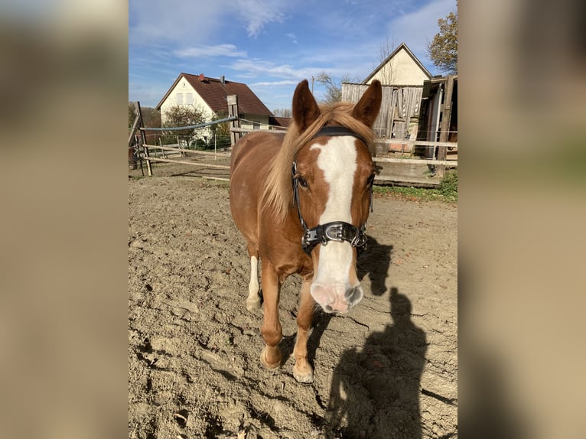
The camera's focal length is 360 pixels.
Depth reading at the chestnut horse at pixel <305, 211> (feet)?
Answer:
roughly 6.1 ft
